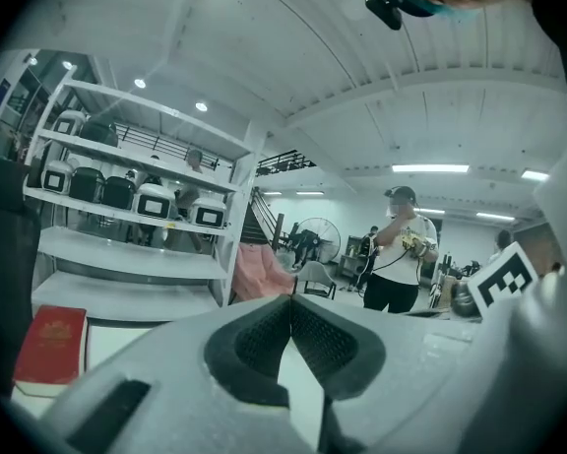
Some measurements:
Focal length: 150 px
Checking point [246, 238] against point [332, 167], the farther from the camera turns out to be point [246, 238].
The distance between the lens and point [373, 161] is 270 centimeters.
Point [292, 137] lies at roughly 239 centimeters from the camera.
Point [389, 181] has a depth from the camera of 324 centimeters.
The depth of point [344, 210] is 452 centimeters.
